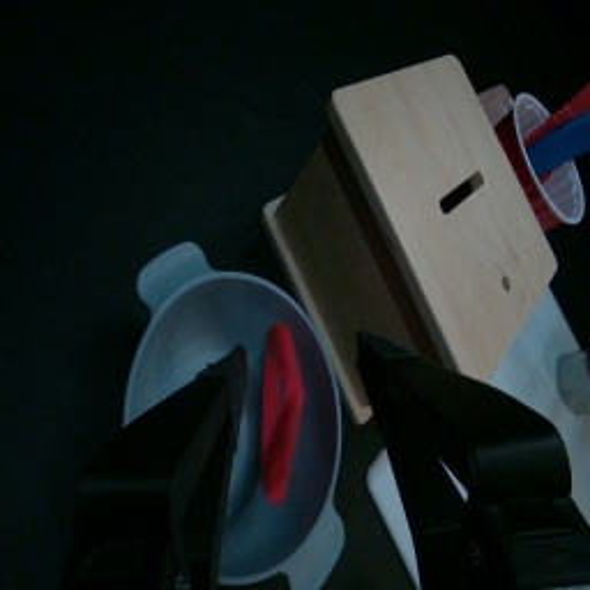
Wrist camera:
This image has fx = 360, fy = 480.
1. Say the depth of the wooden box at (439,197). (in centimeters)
About 23.8 centimeters from the camera.
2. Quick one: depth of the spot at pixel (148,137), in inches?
The depth is 11.0 inches.
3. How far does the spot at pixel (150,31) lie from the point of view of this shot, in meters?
It's about 0.303 meters away.
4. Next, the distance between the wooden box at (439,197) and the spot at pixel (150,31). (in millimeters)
Roughly 258 millimeters.
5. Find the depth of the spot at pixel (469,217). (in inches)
9.8 inches, roughly.
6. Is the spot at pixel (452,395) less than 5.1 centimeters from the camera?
No.
